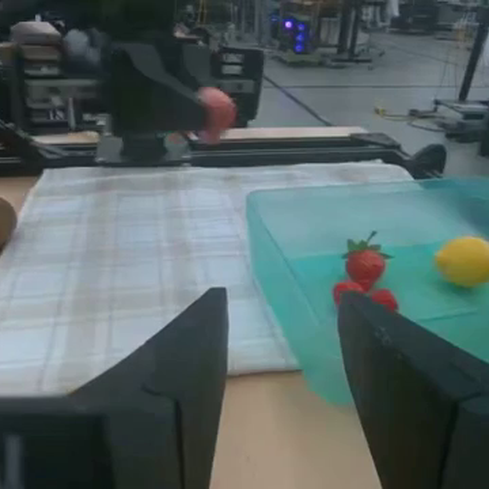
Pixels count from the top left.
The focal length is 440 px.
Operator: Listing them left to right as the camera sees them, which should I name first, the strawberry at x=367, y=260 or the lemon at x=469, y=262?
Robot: the strawberry
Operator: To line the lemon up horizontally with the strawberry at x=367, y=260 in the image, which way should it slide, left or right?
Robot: left
